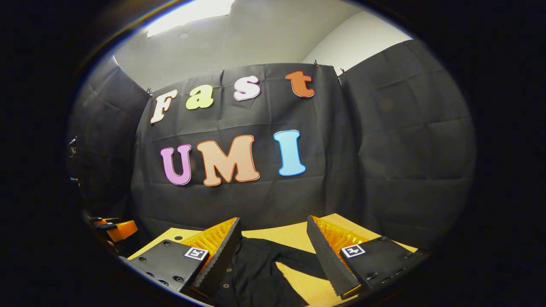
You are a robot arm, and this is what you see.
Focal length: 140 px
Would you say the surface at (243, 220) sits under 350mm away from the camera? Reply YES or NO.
NO.

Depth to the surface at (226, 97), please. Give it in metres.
~0.861m.

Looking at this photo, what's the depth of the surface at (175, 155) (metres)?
~0.793m.

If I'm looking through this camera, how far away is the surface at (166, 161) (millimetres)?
~776mm.

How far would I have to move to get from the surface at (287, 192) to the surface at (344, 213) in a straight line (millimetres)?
~486mm.

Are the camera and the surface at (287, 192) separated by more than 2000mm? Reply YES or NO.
NO.

